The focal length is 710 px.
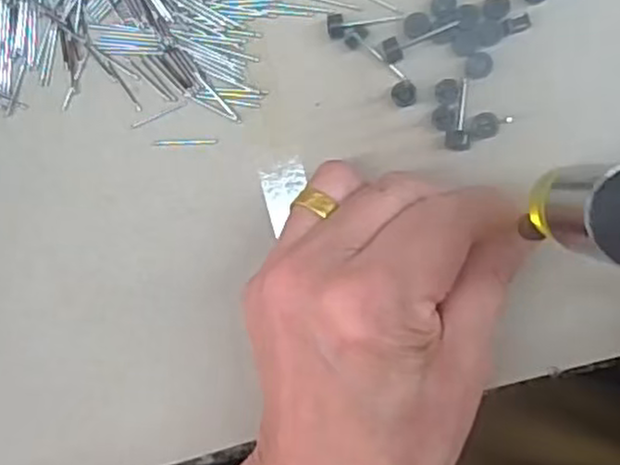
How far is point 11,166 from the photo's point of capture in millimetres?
275

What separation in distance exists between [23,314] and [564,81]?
0.730 feet

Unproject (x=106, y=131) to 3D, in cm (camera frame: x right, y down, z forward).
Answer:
(-8.0, -3.9, 27.1)

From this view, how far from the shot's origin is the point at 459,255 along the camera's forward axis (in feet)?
0.700

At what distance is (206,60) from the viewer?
0.265m

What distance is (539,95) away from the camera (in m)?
0.255

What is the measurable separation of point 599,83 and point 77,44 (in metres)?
0.194

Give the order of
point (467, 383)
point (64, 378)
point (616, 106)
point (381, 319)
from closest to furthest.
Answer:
point (381, 319)
point (467, 383)
point (616, 106)
point (64, 378)

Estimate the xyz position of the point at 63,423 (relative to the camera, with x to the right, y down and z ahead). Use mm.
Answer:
(-97, 74, 279)

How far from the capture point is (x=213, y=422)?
0.273 meters

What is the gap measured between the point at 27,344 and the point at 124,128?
9.4 cm

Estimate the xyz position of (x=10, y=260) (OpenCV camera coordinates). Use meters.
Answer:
(-0.119, 0.011, 0.276)

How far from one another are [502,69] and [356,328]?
11.8 centimetres

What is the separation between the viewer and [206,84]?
0.265m

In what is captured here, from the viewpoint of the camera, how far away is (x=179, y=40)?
26.5cm

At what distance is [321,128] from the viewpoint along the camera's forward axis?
26.3 centimetres

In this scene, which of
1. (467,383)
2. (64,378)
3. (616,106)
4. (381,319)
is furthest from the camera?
(64,378)

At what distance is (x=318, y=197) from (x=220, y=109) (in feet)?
0.197

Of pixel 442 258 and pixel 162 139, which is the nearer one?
pixel 442 258

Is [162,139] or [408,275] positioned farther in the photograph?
[162,139]

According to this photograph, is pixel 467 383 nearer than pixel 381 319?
No

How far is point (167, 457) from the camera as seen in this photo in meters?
0.275
